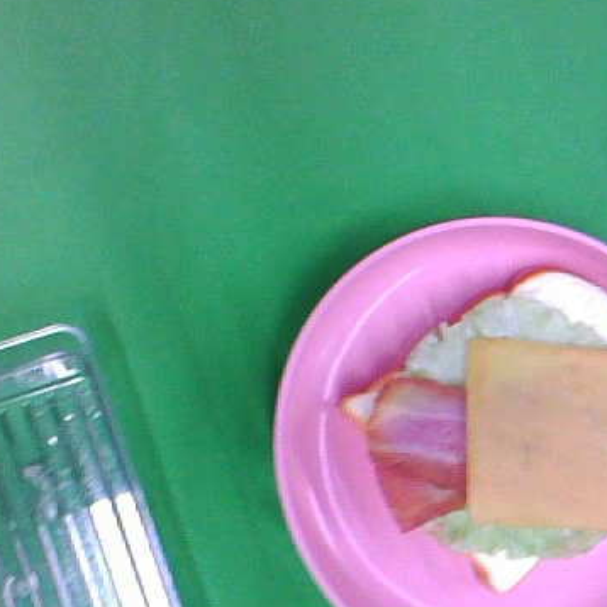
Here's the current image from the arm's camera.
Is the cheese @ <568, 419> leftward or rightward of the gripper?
Right, I think.
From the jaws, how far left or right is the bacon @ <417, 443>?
That's 4.3 centimetres to the right.
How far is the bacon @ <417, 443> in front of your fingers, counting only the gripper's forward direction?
21.5 centimetres or so.
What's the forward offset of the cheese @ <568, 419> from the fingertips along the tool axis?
22.3 centimetres more.
